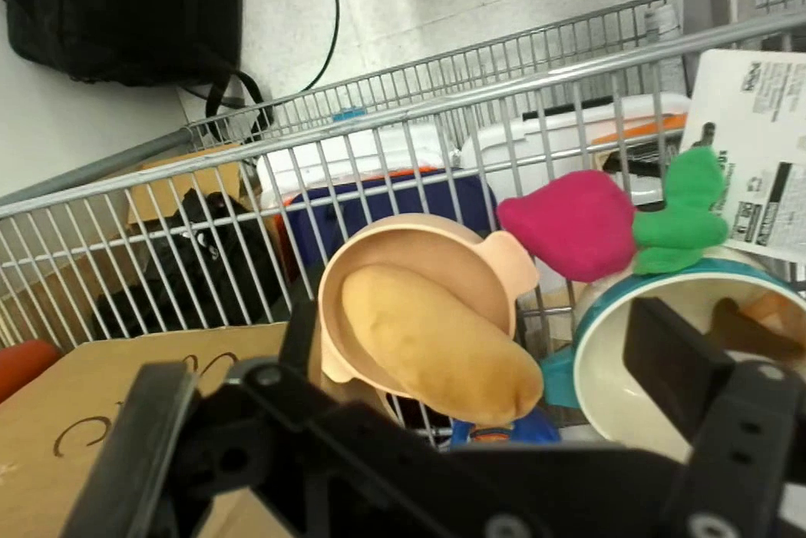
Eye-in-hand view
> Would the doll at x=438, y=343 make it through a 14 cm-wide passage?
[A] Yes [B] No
[A] Yes
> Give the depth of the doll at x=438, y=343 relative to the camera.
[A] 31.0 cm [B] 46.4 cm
[A] 31.0 cm
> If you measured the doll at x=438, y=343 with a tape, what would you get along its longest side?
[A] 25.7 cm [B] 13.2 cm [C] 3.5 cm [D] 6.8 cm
[B] 13.2 cm
